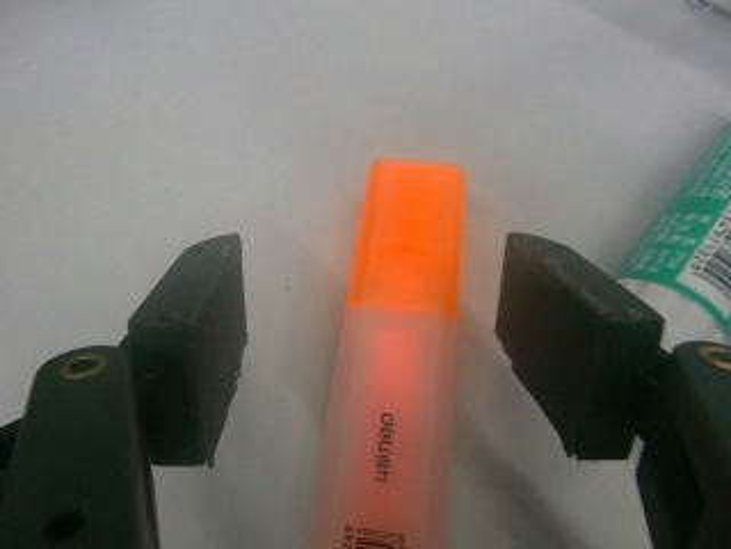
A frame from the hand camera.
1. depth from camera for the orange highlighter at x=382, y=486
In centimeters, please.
Close to 9.0 centimeters.
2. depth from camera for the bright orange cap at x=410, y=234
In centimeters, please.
Close to 11.1 centimeters.
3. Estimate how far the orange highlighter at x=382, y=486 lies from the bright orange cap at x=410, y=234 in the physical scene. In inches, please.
They're about 2.1 inches apart.
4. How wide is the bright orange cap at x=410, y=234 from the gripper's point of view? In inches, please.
About 0.9 inches.
